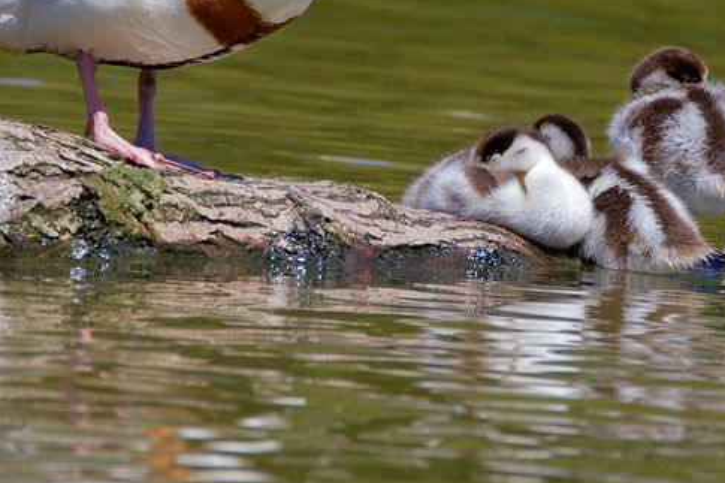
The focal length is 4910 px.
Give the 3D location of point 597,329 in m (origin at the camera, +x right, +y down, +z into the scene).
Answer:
(0.79, 0.30, 16.44)

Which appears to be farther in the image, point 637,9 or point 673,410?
point 637,9

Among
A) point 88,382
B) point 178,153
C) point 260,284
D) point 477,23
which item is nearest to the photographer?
point 88,382

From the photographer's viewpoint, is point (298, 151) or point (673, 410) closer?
point (673, 410)

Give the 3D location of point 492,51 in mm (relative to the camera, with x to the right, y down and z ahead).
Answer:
(813, -1186, 30663)

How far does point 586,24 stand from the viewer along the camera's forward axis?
33.1 meters

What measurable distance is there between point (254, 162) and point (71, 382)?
948 cm

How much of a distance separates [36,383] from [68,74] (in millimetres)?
13857

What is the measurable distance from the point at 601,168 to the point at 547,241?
37 centimetres

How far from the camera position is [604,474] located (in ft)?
41.3

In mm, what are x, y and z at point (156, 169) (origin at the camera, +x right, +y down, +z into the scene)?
(-736, -256, 17527)

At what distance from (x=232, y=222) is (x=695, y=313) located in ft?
5.58

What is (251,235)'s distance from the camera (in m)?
17.8

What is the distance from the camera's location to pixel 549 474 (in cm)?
1252

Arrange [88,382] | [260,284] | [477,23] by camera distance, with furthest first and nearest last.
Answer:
[477,23] > [260,284] > [88,382]

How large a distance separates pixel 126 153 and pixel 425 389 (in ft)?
11.3

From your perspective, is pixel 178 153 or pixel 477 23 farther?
pixel 477 23

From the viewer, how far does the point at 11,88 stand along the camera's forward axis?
2615cm

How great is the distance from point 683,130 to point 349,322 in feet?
13.1

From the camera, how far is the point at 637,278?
19.0 m

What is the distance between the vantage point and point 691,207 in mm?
20123

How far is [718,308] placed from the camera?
1768cm

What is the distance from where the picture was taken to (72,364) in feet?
46.9
